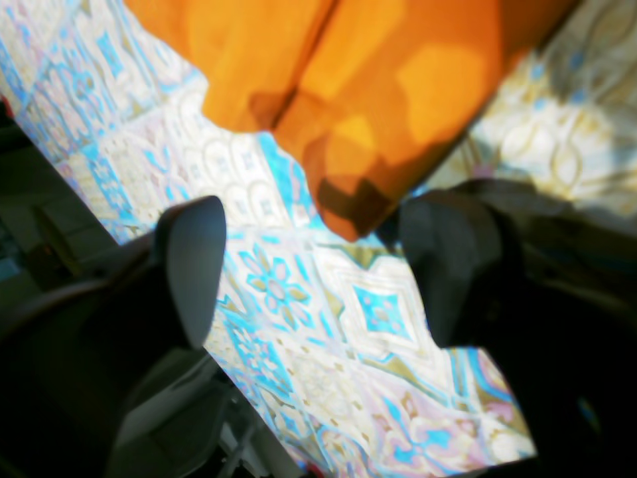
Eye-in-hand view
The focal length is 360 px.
I'm trying to figure out how much farther back point (107, 236) is than point (303, 301). Any idea (mm)? A rough figure will do.
1838
Which has more distance from the camera: point (498, 255) or point (430, 252)?
point (430, 252)
how much deeper in the frame is point (279, 430) than point (632, 182)
Give it in mm. A rough figure will do.
314
How far away from the viewer does point (181, 228) sit (mm)? A rough figure will do.
87
